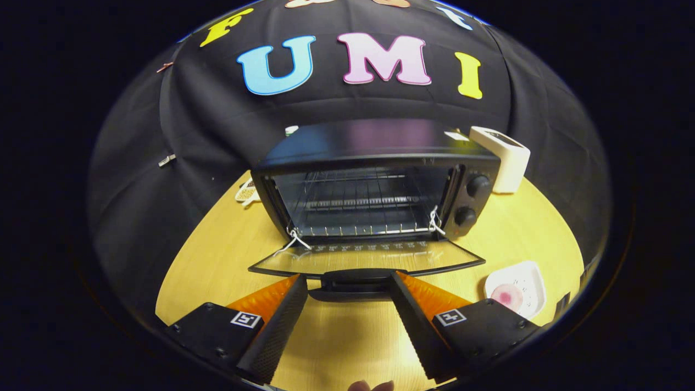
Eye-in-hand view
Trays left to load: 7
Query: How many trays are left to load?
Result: 7 trays
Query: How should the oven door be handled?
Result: Gently, without pressing down on it.
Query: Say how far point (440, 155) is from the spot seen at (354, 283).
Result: Looks like 7.0 in.
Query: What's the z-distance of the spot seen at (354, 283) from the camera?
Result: It's about 5.6 in away.
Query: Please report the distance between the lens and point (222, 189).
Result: I'd say 28.8 in.
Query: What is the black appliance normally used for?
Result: It is normally used for toasting or baking food.
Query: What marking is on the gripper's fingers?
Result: Each side has a black and white square tag marker.
